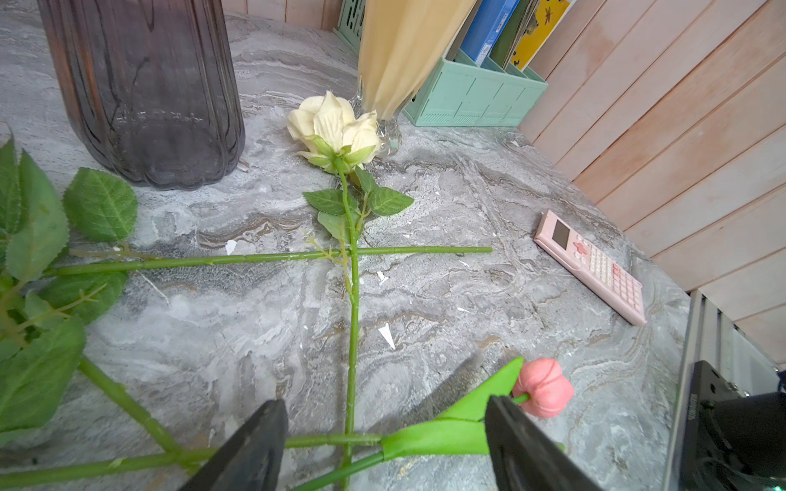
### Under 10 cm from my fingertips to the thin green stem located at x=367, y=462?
Yes

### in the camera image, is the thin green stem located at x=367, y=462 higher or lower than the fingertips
Lower

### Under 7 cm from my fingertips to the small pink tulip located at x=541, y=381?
No

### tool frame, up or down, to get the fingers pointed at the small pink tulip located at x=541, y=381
Down

